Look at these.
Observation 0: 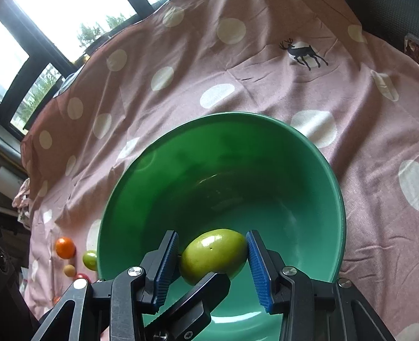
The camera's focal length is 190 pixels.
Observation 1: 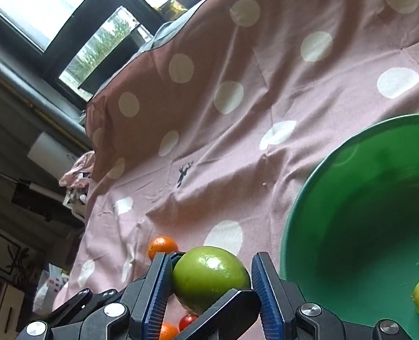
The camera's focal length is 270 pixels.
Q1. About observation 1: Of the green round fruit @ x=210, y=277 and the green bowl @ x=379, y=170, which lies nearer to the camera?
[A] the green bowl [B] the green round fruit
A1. B

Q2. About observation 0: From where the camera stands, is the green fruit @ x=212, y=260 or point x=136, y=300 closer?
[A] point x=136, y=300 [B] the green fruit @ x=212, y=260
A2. A

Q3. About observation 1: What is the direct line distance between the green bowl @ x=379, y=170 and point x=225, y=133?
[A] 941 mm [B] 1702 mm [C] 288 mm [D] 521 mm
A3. C

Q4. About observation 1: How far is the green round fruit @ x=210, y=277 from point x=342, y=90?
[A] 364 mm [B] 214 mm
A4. A

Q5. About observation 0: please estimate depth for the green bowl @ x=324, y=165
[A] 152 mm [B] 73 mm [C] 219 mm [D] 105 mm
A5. D

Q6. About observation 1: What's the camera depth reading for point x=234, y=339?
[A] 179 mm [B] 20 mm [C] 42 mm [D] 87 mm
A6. D

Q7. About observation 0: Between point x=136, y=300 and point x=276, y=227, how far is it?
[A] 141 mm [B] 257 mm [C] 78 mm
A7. A

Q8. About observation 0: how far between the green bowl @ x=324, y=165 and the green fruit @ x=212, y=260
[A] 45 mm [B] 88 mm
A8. B

